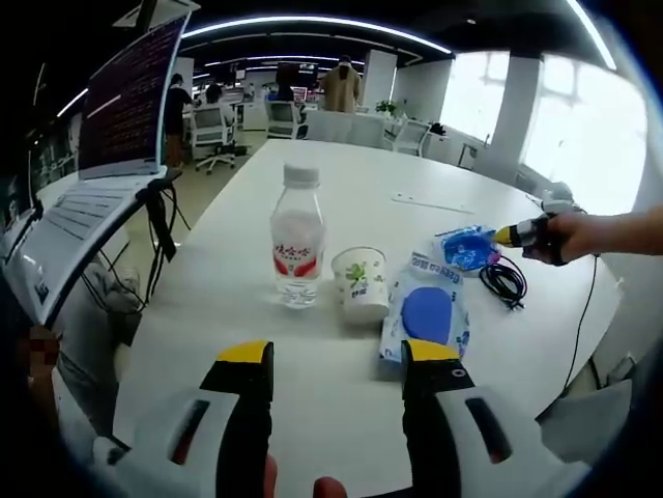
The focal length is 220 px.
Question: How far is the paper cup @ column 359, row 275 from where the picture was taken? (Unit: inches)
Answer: Approx. 9.7 inches

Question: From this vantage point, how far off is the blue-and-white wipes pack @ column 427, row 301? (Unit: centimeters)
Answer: Approx. 28.3 centimeters

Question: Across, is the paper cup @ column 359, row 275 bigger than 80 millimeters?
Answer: No

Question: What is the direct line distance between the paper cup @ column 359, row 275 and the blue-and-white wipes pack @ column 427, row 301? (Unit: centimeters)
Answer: Approx. 11.6 centimeters

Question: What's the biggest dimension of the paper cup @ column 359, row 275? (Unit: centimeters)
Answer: Approx. 9.3 centimeters

